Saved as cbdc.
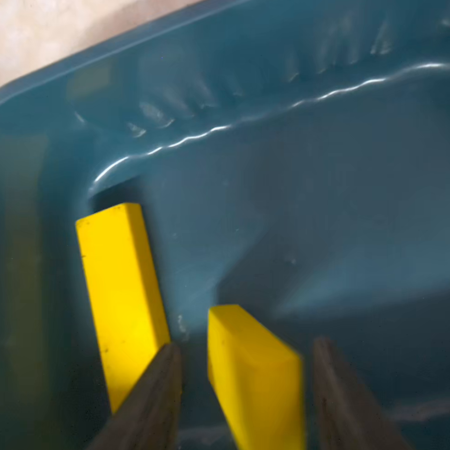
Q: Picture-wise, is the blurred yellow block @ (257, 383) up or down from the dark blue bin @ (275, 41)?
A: down
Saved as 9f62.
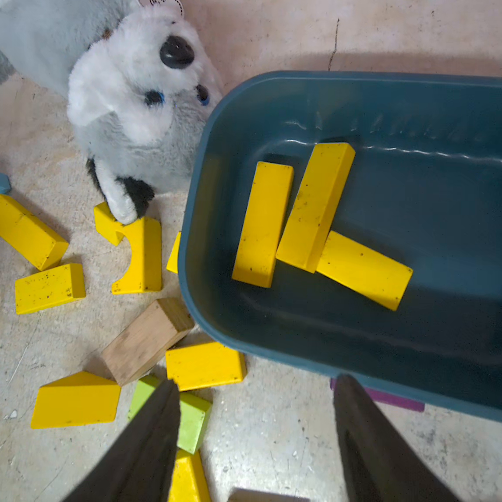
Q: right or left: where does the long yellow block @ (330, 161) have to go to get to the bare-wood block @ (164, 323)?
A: left
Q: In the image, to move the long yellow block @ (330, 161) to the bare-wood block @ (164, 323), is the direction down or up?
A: down
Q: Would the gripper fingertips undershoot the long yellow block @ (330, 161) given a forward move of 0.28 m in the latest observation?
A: nope
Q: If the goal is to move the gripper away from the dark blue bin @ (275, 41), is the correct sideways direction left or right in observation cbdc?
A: left
